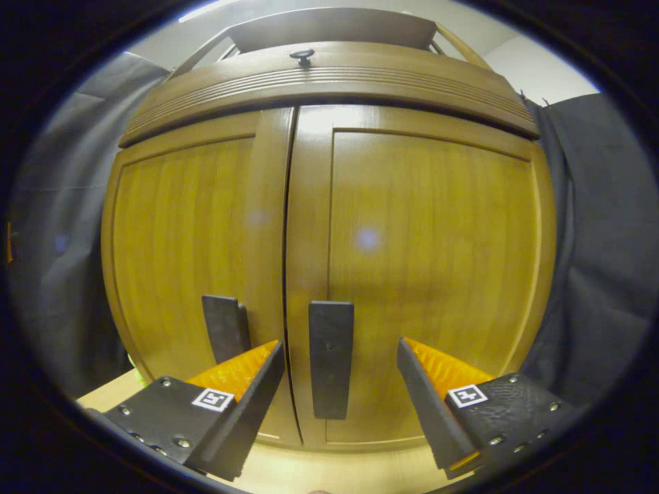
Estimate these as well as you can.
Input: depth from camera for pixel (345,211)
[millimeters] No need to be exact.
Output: About 172 millimetres
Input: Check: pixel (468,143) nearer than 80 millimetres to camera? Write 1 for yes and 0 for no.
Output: 0
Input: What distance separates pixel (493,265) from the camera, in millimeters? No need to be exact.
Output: About 163 millimetres
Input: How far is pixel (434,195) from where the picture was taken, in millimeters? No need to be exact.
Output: About 165 millimetres
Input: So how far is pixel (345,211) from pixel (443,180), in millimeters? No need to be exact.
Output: About 92 millimetres
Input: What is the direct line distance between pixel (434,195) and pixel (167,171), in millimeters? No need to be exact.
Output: About 270 millimetres
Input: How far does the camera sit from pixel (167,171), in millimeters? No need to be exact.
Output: About 178 millimetres
